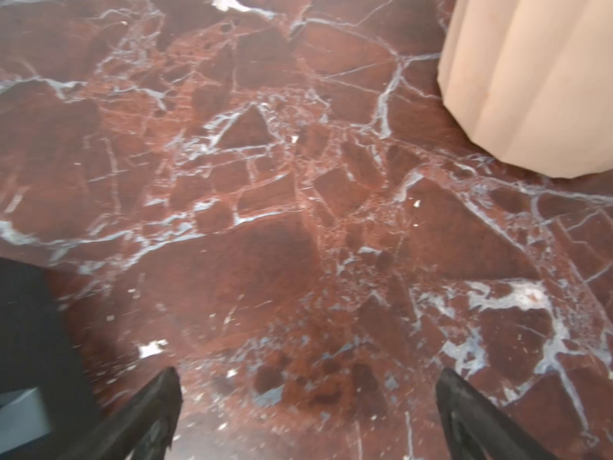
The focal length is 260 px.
(1) In this picture, how far from the camera is point (x=404, y=73) (centimetres)? Answer in a sentence.
Solution: Its depth is about 22.4 cm.
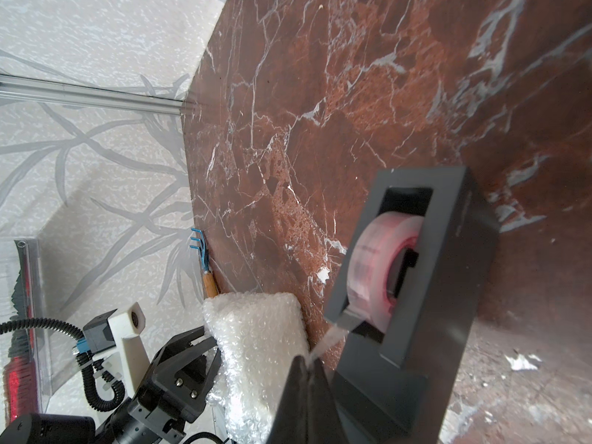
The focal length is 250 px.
(2) In this picture, how far from the camera is point (x=561, y=379) (centimetres)? Answer in a sentence.
Solution: Its depth is about 11.4 cm.
